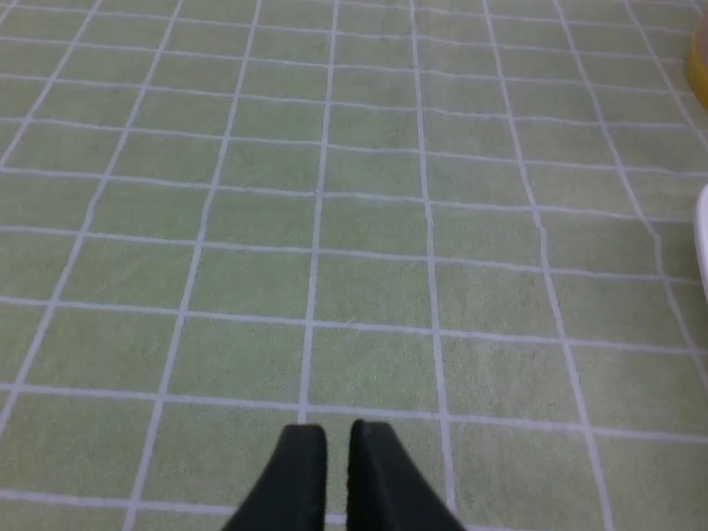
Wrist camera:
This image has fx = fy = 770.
Range to point (265,420)? Answer: That's 10.1 inches.
Range to point (42,339)? Answer: That's 10.7 inches.
Range to point (152,187)? Answer: That's 13.5 inches.
Range to point (91,415)? Answer: That's 9.9 inches.
Range to point (542,468)? Answer: That's 10.0 inches.
Range to point (508,472)? Answer: That's 9.9 inches.
